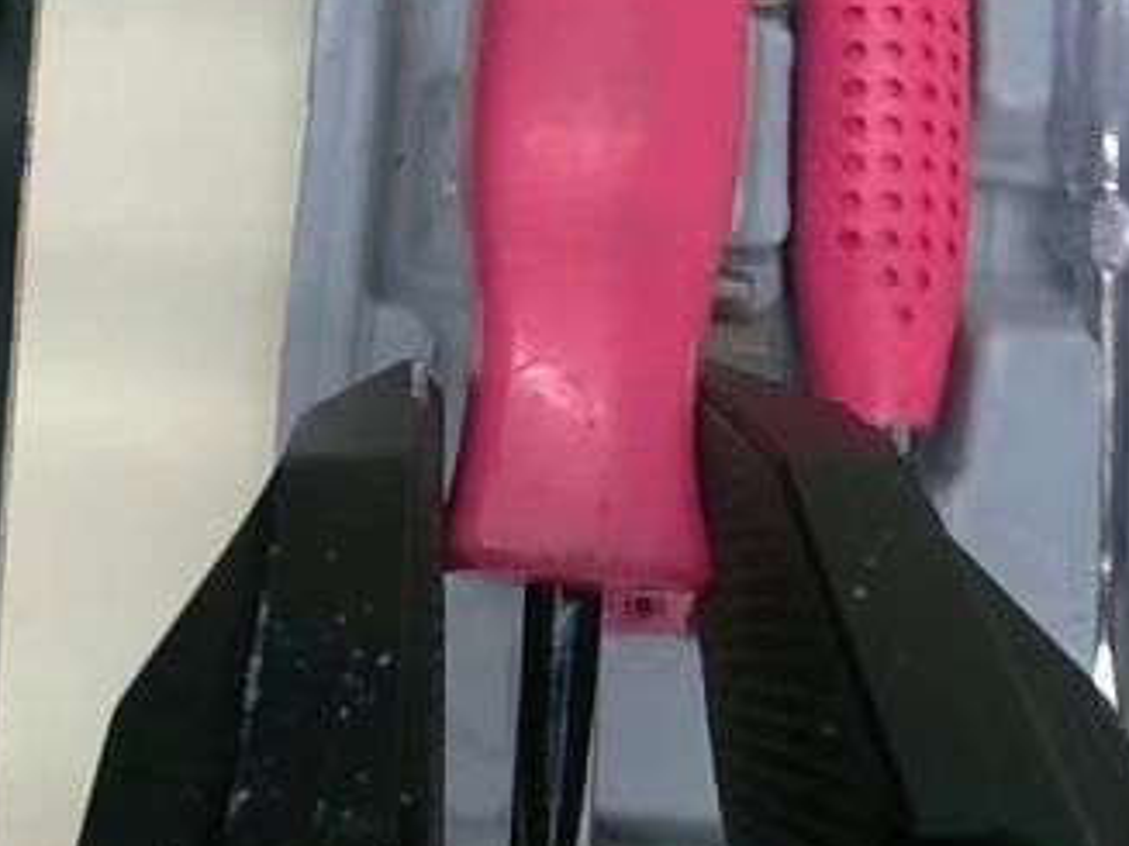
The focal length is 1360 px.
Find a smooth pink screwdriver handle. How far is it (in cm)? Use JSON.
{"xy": [605, 98], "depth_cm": 9.4}
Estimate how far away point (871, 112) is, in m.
0.17
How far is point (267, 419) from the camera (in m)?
0.18
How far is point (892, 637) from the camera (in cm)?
6.5
